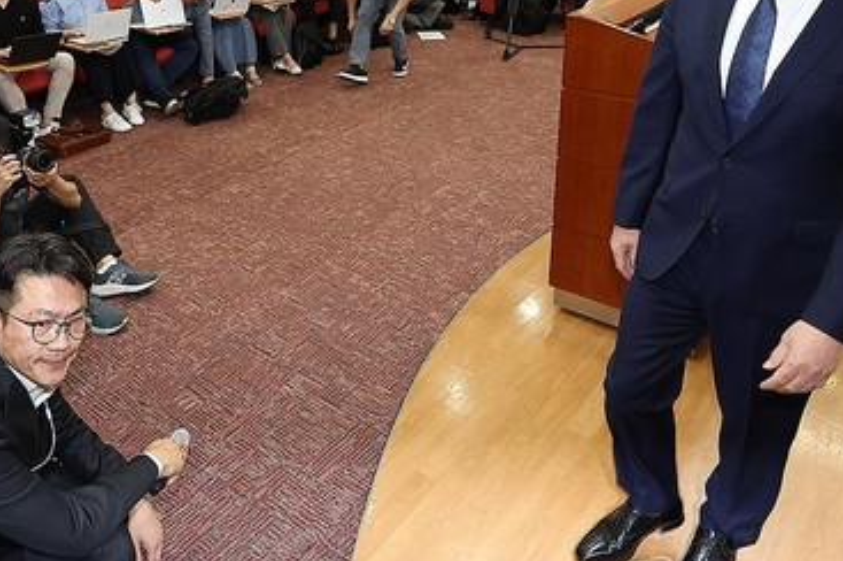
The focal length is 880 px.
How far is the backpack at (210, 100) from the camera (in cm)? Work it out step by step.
Edges: (180, 114), (248, 88)
Actual size ≈ 41.8 cm
Apparent size = √((248 - 180)² + (114 - 88)²) = 73 px
Distance from the camera = focal length · actual size / apparent size = 880 · 41.8 / 73 = 503.9 cm
